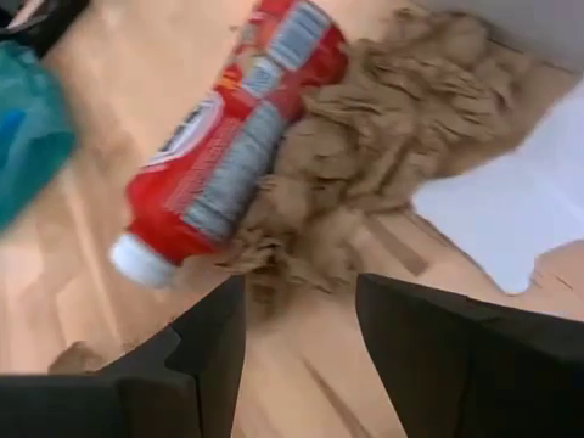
The spot at (308, 341) is how far from the camera?
a) 4.4 cm b) 2.1 cm c) 9.4 cm d) 19.8 cm
Answer: d) 19.8 cm
Could you estimate how far the spot at (378, 215) is from the camera?
a) 8.0 cm b) 12.9 cm c) 20.7 cm
Answer: c) 20.7 cm
Which has the lower depth value, the spot at (415, 302) or the spot at (151, 232)?
a) the spot at (415, 302) b) the spot at (151, 232)
Answer: a) the spot at (415, 302)
Is it the spot at (3, 68) or the spot at (544, 196) that's closer to the camera?
a) the spot at (544, 196) b) the spot at (3, 68)
Answer: a) the spot at (544, 196)
Estimate how far the spot at (151, 232) lies from the spot at (308, 341) in the physical scene.
a) 53.3 cm b) 10.0 cm c) 30.5 cm d) 17.4 cm
Answer: b) 10.0 cm
